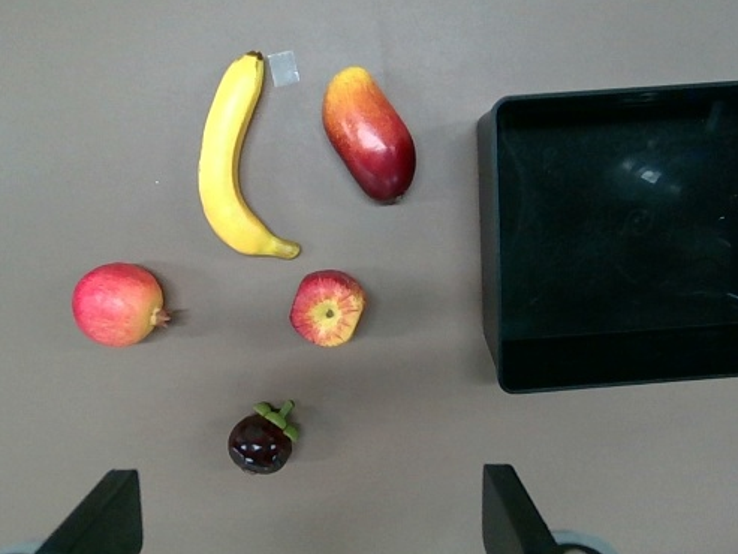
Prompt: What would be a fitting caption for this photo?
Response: Assorted fruit laid out beside an empty black tray.

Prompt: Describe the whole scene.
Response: A banana, a mango, an apple, a pomegranate and a mangosteen are spread out on a plain grey surface. An empty black bin sits on the right, and a small clear square lies near the top of the banana. Two dark gripper fingers reach in from the bottom edge.

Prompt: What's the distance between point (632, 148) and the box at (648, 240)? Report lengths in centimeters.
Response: 9.0

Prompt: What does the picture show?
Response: It shows five pieces of fruit on a grey surface next to a dark open container, with the tips of a gripper at the bottom.

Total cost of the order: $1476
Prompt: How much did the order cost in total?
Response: $1476

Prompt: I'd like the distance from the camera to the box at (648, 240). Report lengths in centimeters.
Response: 56.9

